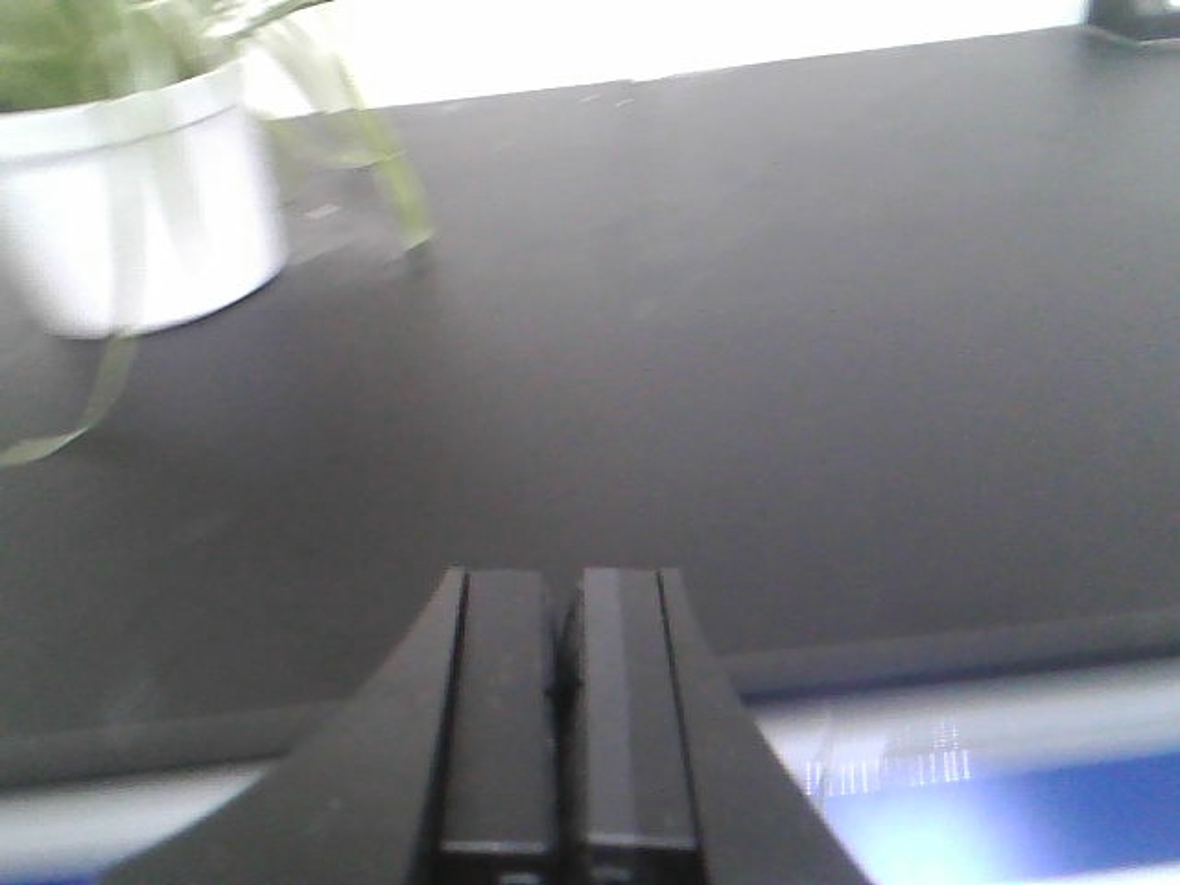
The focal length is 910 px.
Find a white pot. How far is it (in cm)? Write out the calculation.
Location: (141, 222)
Edge pixels: (109, 102), (159, 327)
Size in pixels = √((159 − 109)² + (327 − 102)²) = 230 px
Physical size ≈ 11.9 cm
Depth = focal length × physical size ÷ size in pixels = 910 × 11.9 ÷ 230 = 47.1 cm
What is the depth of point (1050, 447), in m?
0.34
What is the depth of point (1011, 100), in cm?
69.5
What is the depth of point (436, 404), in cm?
42.3
